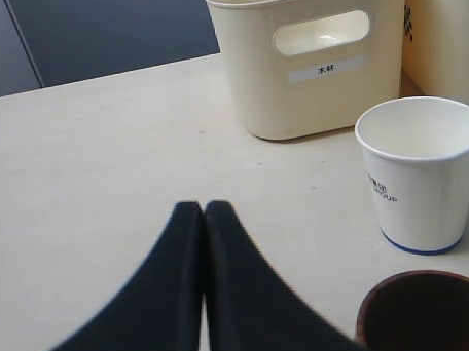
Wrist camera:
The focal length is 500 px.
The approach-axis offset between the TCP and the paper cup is 24 centimetres.
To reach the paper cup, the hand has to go right.
